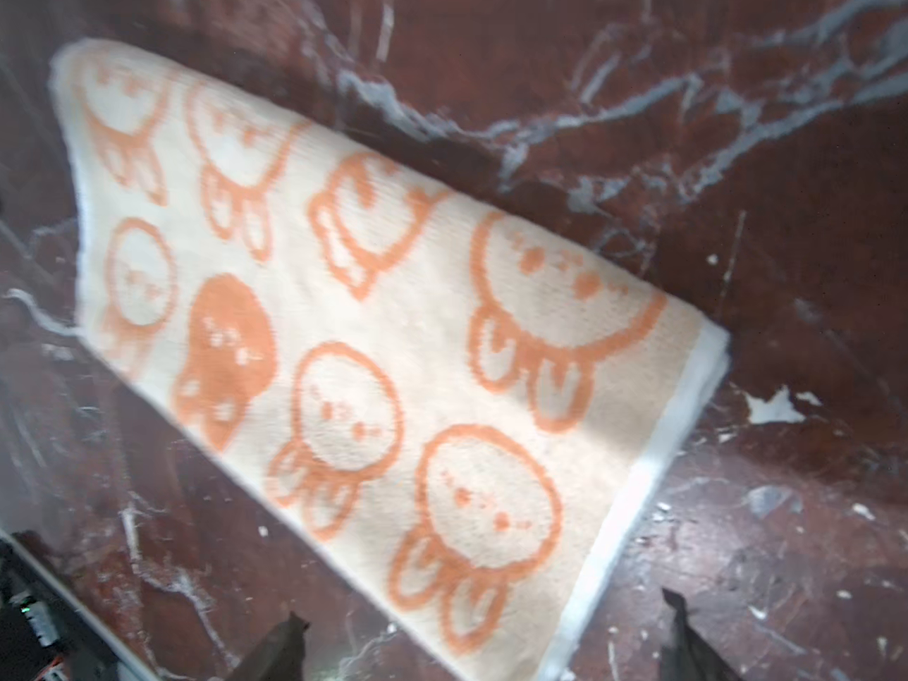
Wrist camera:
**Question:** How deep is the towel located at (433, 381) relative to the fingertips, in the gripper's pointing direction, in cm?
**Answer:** The towel located at (433, 381): 7.0 centimeters.

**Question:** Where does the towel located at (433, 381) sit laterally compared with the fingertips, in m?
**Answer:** Just about 0.011 meters to the left.

